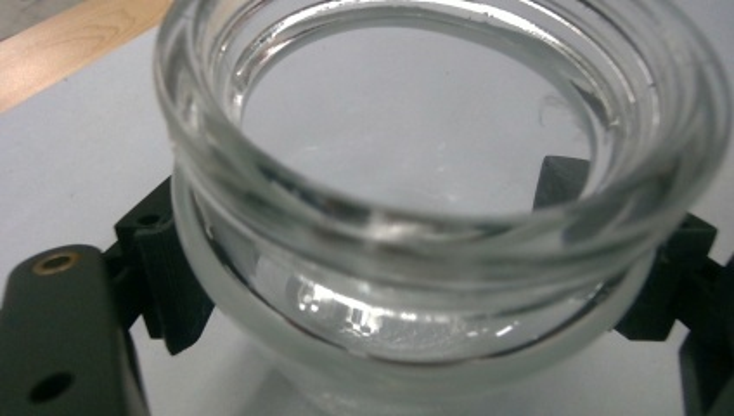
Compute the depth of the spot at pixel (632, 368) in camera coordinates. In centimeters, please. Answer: approx. 11.7 cm
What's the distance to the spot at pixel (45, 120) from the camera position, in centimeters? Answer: approx. 17.3 cm
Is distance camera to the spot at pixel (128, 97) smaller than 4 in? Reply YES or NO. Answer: NO
